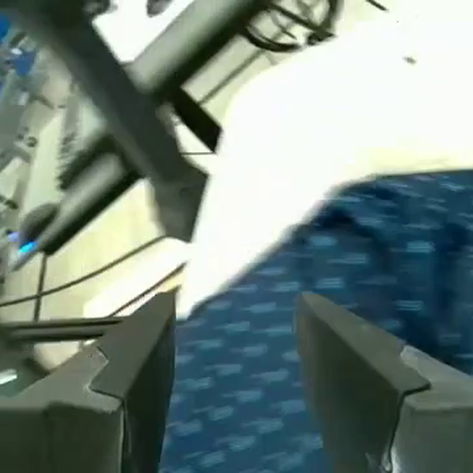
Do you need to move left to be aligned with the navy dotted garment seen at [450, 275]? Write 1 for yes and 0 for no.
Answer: 0
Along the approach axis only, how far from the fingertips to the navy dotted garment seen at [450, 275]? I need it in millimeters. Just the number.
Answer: 35
